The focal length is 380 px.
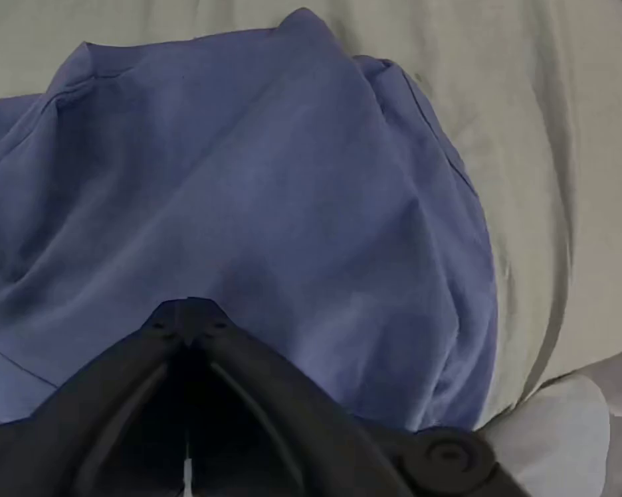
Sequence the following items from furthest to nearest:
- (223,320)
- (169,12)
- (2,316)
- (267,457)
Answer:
(169,12), (2,316), (223,320), (267,457)

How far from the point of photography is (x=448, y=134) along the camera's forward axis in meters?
0.189

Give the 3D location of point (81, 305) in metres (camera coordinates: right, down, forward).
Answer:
(-0.086, 0.026, 0.128)

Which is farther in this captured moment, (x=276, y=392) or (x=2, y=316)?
(x=2, y=316)

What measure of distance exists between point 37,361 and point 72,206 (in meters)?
0.068

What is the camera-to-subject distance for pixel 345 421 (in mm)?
70

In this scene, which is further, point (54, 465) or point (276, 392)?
point (276, 392)

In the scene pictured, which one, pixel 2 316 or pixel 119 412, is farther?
pixel 2 316

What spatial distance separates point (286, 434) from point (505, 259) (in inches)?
6.11

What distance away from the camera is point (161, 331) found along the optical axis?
88mm

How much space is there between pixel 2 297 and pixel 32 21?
0.190 m

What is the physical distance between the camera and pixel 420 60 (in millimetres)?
196

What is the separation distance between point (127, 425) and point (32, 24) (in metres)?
0.254

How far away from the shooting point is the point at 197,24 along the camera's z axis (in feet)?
0.594

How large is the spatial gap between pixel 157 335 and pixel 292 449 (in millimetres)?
43

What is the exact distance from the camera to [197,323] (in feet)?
0.305

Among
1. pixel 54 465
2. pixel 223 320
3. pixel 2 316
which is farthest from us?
pixel 2 316

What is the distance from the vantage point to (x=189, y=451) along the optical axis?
9.5 centimetres

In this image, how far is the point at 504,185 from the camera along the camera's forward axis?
7.47 inches

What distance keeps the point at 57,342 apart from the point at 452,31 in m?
0.267

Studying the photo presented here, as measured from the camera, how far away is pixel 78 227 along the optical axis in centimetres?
13.5

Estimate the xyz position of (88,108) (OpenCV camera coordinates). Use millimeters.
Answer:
(-101, -62, 142)

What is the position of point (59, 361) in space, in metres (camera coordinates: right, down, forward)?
(-0.091, 0.050, 0.121)
